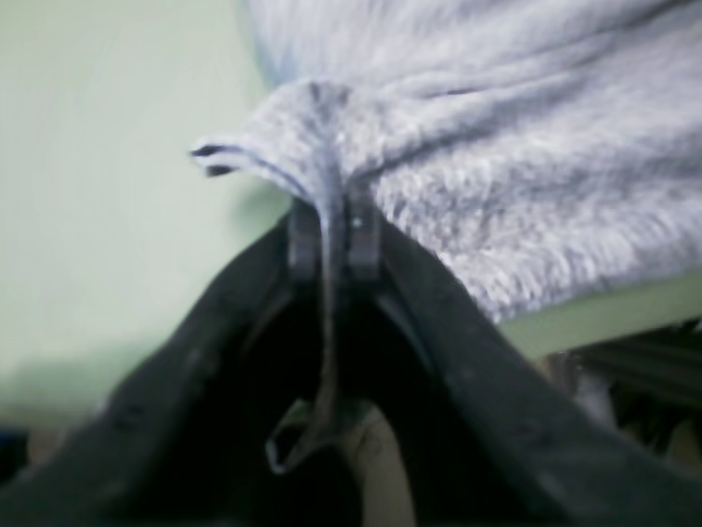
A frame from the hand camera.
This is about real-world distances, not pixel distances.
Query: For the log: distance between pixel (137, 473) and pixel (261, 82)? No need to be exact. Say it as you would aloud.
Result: One hundred forty-seven millimetres
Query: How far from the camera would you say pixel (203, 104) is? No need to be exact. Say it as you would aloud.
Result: One hundred seventy-four millimetres
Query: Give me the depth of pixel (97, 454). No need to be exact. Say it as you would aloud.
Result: Fifty-seven millimetres
